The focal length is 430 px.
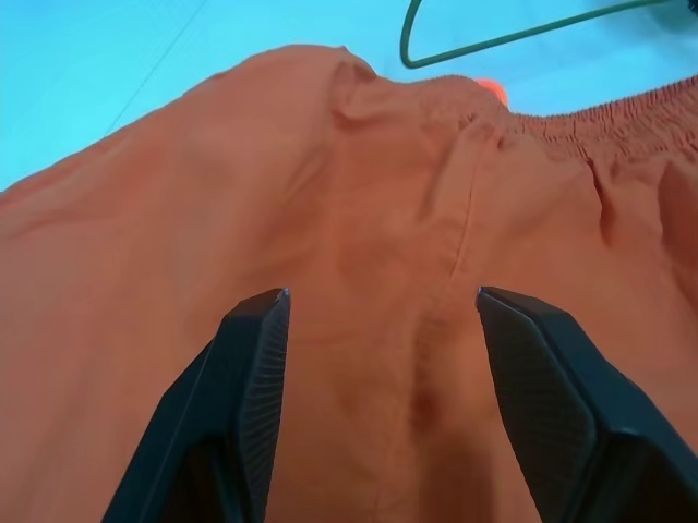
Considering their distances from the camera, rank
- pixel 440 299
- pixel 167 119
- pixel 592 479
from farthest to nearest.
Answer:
pixel 167 119 > pixel 440 299 > pixel 592 479

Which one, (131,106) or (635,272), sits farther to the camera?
(131,106)

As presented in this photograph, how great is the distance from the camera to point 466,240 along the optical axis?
15.9cm

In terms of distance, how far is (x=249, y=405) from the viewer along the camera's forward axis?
6.5 centimetres

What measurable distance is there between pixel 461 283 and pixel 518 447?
0.073 metres

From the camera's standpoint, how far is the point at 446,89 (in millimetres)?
211

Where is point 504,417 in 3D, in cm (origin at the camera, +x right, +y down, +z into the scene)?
(3.2, 3.2, 8.9)

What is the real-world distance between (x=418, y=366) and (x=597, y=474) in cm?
7.0

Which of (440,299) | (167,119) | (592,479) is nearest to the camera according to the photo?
(592,479)

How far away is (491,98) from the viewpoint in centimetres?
21.0

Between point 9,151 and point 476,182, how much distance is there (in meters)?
0.272

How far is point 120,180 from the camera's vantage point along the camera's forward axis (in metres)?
0.193

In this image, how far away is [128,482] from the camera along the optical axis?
2.19 inches

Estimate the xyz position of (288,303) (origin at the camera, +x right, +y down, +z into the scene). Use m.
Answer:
(-0.015, 0.010, 0.106)

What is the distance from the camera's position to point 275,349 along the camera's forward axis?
0.270 ft

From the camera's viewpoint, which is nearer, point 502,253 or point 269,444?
point 269,444

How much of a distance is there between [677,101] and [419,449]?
0.687 feet

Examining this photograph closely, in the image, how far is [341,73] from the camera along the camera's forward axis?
0.191 meters

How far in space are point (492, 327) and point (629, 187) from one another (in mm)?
138

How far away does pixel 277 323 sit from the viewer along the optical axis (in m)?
0.086

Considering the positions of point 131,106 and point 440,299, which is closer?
point 440,299

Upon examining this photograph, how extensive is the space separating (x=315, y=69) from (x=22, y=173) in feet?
0.602

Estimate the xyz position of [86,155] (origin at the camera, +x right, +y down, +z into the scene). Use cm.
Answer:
(-12.8, -5.2, 20.7)
